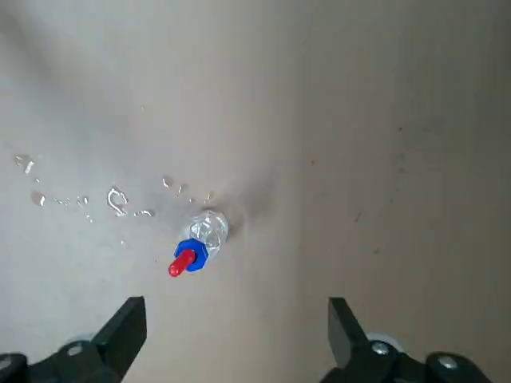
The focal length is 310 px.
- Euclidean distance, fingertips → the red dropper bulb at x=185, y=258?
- The red dropper bulb at x=185, y=258 is located 17.9 centimetres from the end effector's fingertips.
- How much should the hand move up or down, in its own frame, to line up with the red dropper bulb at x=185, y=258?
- The TCP, moving up or down in the gripper's own frame to center on the red dropper bulb at x=185, y=258, needs to go 3.3 centimetres down.
